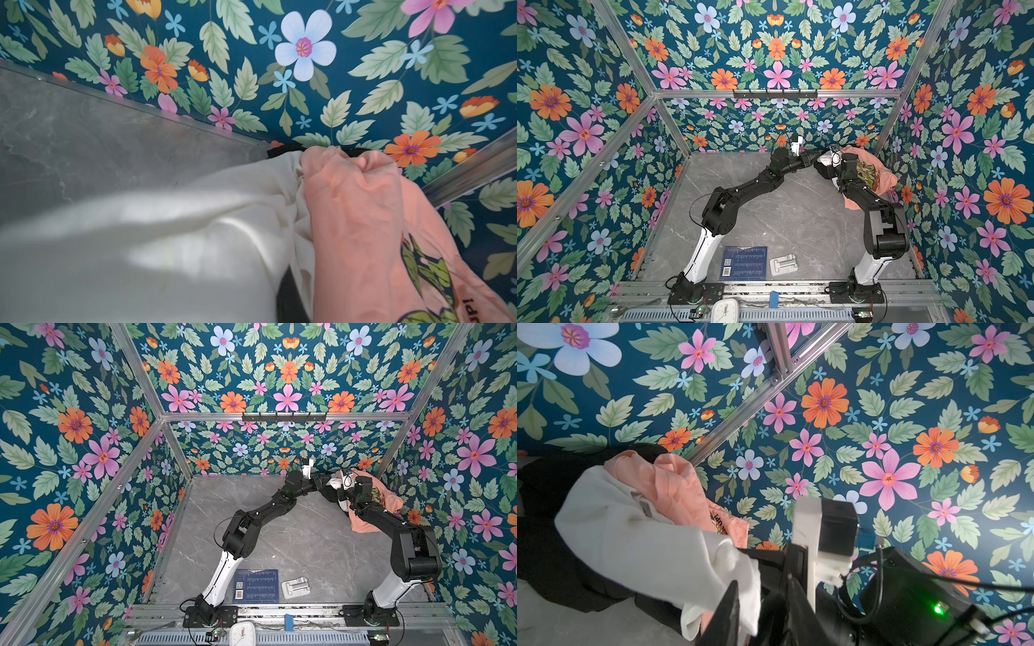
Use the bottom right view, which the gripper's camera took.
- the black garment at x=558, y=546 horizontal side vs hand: left
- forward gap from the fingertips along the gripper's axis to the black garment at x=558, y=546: 89 millimeters
